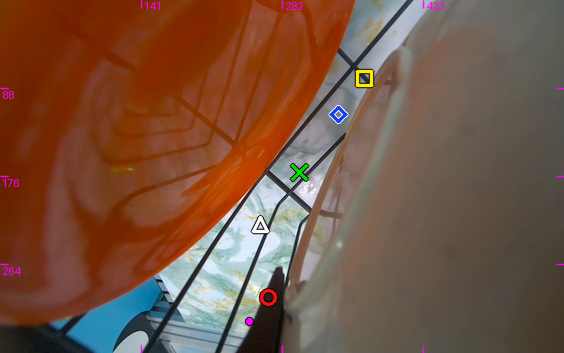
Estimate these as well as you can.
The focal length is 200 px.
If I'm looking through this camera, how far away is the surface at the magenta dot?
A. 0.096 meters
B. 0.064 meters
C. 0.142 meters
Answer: B.
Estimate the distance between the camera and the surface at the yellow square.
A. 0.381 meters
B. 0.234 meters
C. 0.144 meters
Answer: C.
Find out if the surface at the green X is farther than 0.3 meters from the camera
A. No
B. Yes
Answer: A.
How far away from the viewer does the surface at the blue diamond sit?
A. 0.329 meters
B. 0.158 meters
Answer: B.
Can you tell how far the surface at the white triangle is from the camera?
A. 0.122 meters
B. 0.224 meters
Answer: B.
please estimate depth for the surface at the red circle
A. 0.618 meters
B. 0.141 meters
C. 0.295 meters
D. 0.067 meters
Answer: D.
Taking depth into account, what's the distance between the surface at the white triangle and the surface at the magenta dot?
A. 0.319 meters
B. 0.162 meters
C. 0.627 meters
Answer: B.
